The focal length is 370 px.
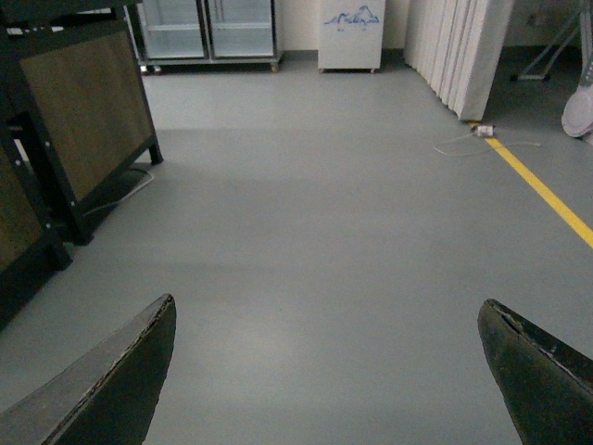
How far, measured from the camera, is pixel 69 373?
2.73 inches

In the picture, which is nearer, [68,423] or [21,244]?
[68,423]

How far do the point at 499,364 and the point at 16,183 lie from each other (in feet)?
3.942

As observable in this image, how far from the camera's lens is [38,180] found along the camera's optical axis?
111.5 centimetres

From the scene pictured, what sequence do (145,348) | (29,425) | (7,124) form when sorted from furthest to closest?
(7,124), (145,348), (29,425)

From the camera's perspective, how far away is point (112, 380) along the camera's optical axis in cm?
7.0

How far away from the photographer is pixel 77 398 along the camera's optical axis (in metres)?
0.063

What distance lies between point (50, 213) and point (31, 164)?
0.537 ft

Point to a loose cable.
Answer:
(462, 137)

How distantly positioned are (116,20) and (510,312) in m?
1.729

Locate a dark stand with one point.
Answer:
(84, 111)

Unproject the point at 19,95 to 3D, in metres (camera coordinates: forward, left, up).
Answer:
(0.977, 0.741, 0.350)

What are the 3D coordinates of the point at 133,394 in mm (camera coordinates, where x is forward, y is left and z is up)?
(78, 35, -36)

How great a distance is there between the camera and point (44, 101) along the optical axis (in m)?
1.051

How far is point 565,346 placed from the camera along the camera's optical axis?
0.079 metres

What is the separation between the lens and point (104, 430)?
0.069m

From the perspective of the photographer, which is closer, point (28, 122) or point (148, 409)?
point (148, 409)

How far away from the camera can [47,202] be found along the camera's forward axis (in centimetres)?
114.3

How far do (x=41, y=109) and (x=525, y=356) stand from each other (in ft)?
4.241
